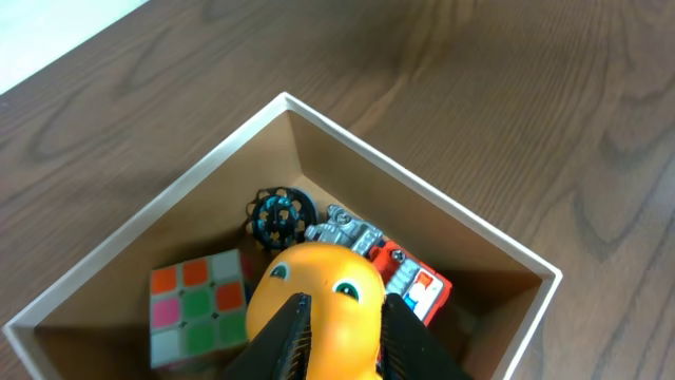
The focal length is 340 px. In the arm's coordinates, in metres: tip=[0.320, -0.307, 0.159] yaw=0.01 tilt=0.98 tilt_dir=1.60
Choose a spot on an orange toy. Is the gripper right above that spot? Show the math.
Orange toy: at (320, 269)
Where the gripper would land: (338, 324)
Offset right in the picture ≈ -0.007 m
Offset up in the picture ≈ 0.019 m
Picture right, in the arm's axes = (cos(yaw), sin(yaw)) = (cos(0.01), sin(0.01)) = (1.000, 0.010)
Picture up, in the arm's axes = (-sin(yaw), cos(yaw)) = (-0.010, 1.000)
Move = offset right × picture right + offset up × picture up = -0.007 × (1.000, 0.010) + 0.019 × (-0.010, 1.000) = (-0.007, 0.019) m
Goal = tip + move = (0.320, -0.307) + (-0.007, 0.019) = (0.313, -0.288) m
Length of the move = √((-0.007)² + 0.019²) = 0.02025 m
Lined up (within 0.02 m)? 0.02025 ≥ 0.02, so no
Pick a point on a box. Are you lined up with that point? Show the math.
Box: at (76, 333)
Where the gripper would land: (338, 324)
Offset right in the picture ≈ -0.150 m
Offset up in the picture ≈ 0.006 m, after correcting for the viewing angle (in raw pixels, the point is below the landing spot)
Picture right, in the arm's axes = (cos(yaw), sin(yaw)) = (cos(0.01), sin(0.01)) = (1.000, 0.010)
Picture up, in the arm's axes = (-sin(yaw), cos(yaw)) = (-0.010, 1.000)
Move = offset right × picture right + offset up × picture up = -0.150 × (1.000, 0.010) + 0.006 × (-0.010, 1.000) = (-0.150, 0.005) m
Goal = tip + move = (0.320, -0.307) + (-0.150, 0.005) = (0.170, -0.302) m
Length of the move = √((-0.150)² + 0.005²) = 0.150 m
Lined up (within 0.02 m)? 0.150 ≥ 0.02, so no
